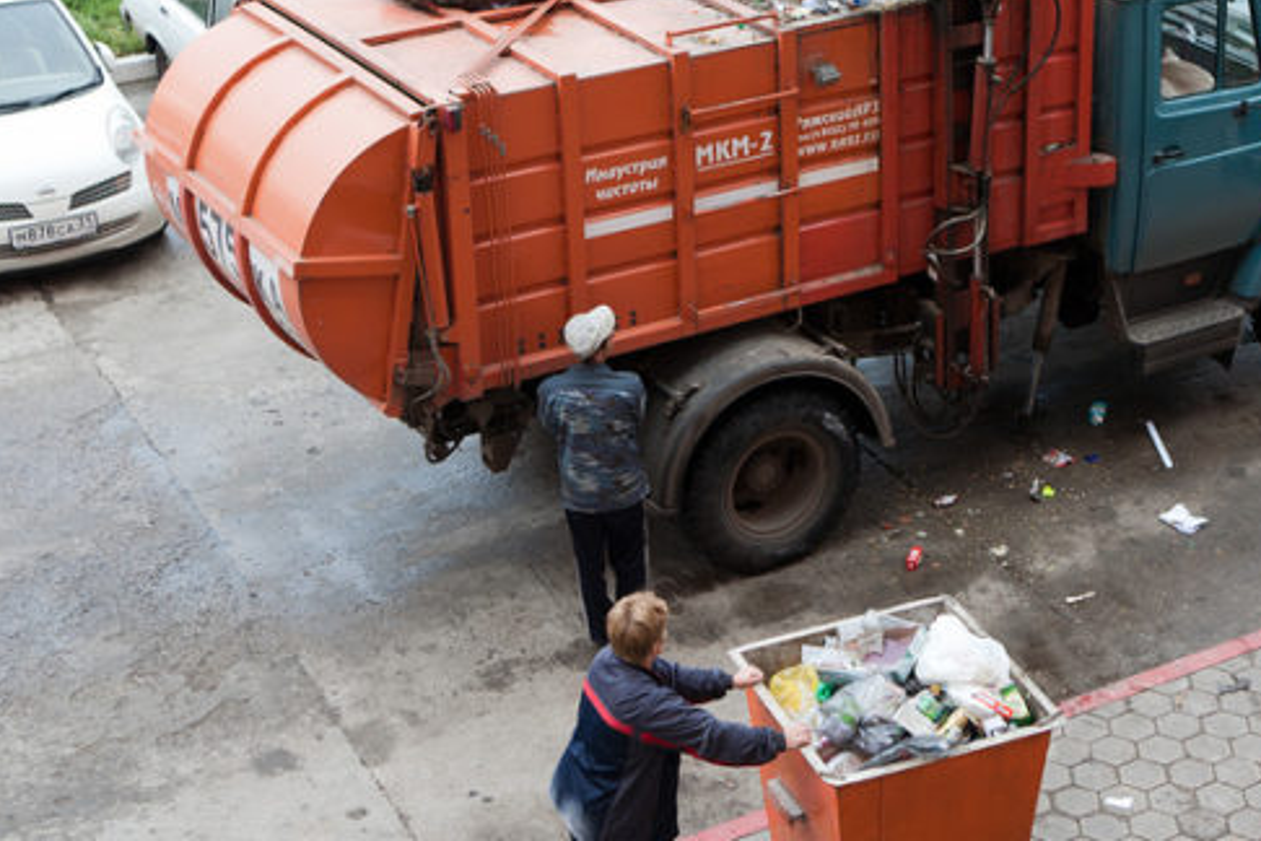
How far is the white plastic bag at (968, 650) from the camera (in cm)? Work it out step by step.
Edges: (915, 663), (1012, 663)
True size: about 33.2 cm
Size in the image = 1012 - 915 = 97 px
Focal length: about 2010 px
Distance = focal length * true size / size in the image = 2010 * 33.2 / 97 = 688.0 cm
